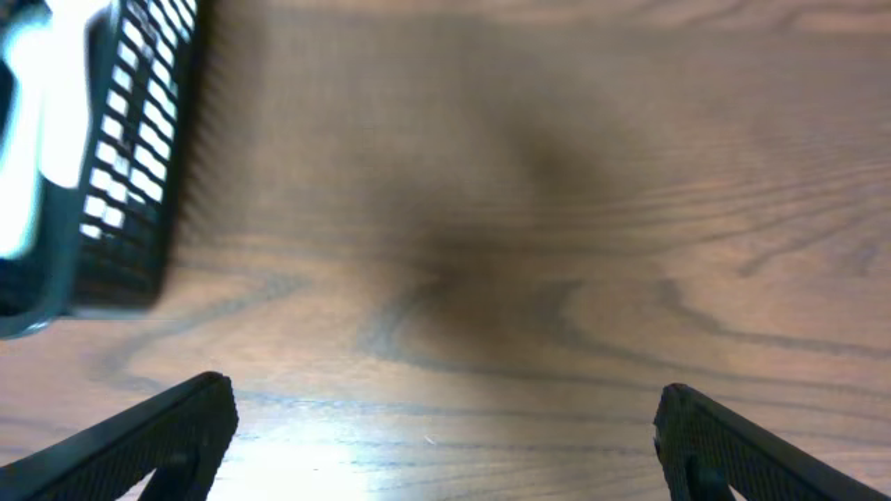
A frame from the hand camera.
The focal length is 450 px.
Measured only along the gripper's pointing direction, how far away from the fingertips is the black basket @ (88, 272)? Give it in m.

Around 0.094 metres

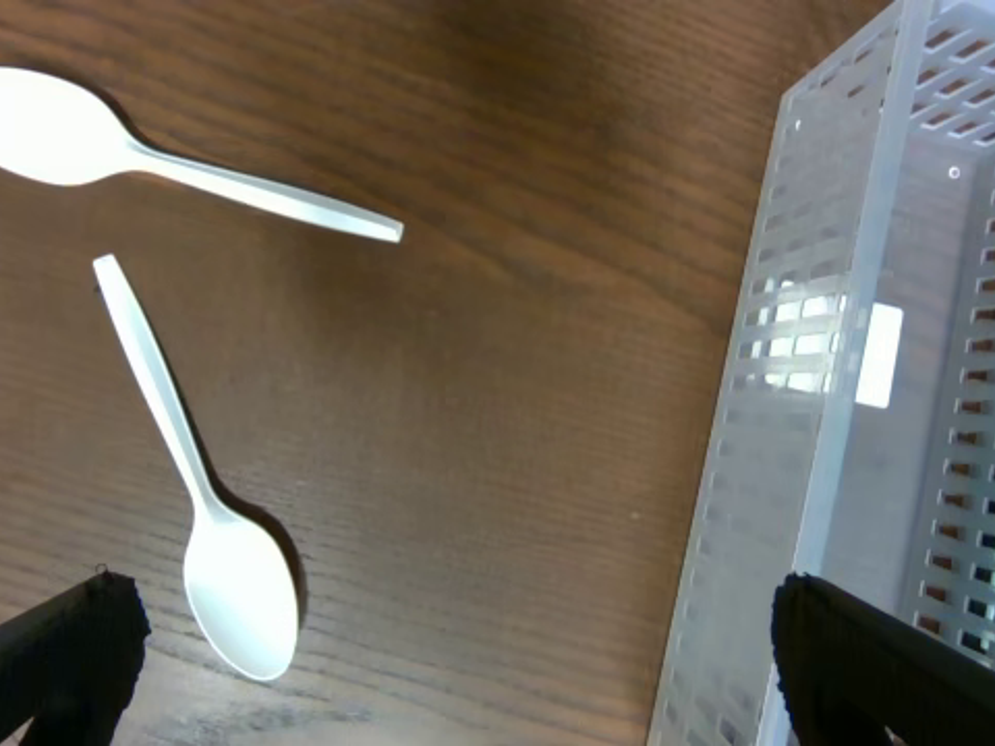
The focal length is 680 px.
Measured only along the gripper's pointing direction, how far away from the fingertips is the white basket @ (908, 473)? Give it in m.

Around 0.179 metres

